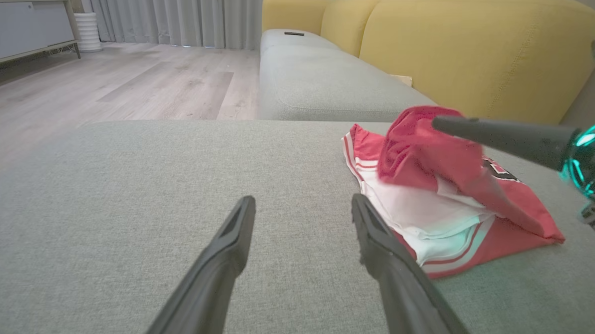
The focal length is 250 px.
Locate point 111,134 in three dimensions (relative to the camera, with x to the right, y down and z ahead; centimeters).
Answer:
(-28.6, -5.0, 37.7)

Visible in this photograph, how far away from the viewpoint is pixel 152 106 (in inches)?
57.60

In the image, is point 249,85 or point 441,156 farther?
point 249,85

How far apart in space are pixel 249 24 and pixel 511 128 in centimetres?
386.8

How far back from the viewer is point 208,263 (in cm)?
7.0

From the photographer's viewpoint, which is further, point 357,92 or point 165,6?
point 165,6

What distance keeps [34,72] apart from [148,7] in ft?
5.92

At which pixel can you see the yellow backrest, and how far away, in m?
(482,51), 0.697 m

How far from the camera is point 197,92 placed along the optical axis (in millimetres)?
1742

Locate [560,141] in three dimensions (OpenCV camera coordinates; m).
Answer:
(0.139, -0.014, 0.121)

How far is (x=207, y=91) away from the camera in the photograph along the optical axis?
180.1 centimetres

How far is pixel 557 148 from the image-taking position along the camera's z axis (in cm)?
12.1

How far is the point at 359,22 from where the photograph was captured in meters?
1.61

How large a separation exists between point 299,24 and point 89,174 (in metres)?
2.81

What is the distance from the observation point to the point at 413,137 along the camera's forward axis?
0.701ft

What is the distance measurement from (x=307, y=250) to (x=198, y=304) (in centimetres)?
16.0

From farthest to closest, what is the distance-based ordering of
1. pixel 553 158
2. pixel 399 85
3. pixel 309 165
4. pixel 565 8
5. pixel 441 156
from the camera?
pixel 399 85, pixel 565 8, pixel 309 165, pixel 441 156, pixel 553 158

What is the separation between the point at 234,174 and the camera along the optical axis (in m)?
0.29
